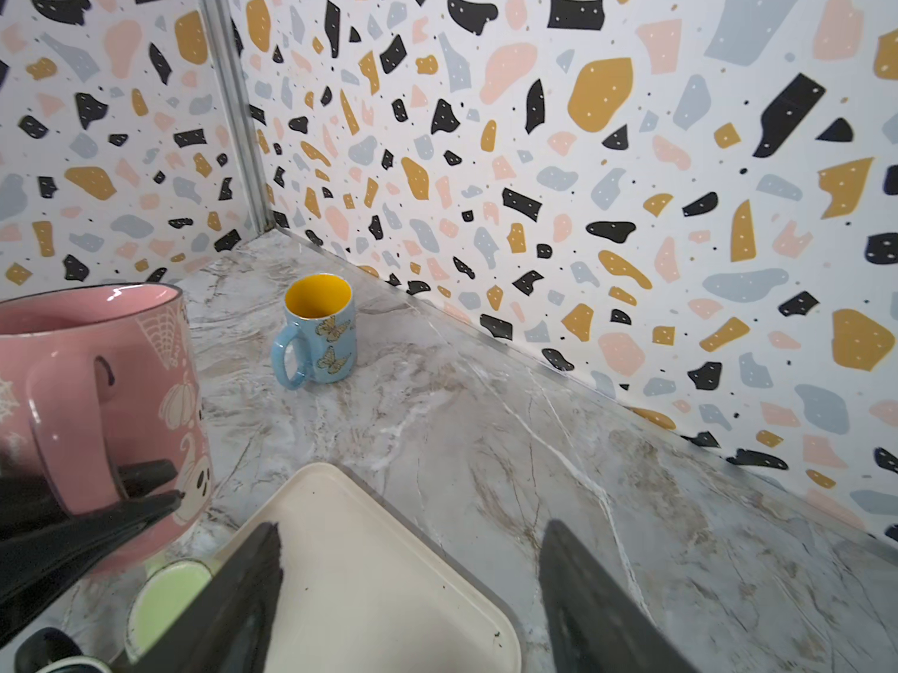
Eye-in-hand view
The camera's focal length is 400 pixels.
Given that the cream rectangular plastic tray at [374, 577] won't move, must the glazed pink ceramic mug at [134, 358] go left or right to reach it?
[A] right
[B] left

[A] right

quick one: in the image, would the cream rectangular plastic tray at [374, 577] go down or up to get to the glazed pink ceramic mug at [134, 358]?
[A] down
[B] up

[B] up

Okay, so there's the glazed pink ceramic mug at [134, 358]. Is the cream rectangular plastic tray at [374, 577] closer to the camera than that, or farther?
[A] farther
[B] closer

[A] farther

